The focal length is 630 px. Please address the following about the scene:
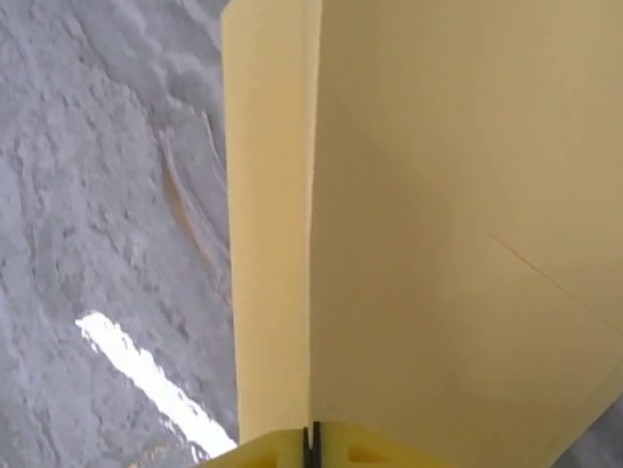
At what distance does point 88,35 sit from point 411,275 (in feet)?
0.27

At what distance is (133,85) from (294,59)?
0.04m

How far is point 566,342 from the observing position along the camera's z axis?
0.317 ft

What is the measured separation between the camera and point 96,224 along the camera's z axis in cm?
12.5

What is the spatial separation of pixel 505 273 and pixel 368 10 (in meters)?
0.05

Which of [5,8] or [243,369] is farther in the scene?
[5,8]

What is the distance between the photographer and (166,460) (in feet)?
0.39

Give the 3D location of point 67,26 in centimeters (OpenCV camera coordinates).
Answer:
(-5.1, -4.4, 13.0)

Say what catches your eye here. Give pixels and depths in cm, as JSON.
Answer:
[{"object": "grey table", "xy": [0, 158], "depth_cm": 13.2}]

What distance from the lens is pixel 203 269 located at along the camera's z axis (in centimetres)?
11.8

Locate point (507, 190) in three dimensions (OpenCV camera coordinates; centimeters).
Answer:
(3.1, -0.7, 9.9)

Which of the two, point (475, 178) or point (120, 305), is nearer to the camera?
point (475, 178)

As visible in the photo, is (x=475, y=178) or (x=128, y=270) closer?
(x=475, y=178)

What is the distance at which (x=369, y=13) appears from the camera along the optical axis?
10.8 centimetres

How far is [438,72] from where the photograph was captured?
10.4 cm

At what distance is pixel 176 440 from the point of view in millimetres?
117

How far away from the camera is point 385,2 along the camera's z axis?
0.11m

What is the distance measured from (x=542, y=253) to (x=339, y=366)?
1.50 inches
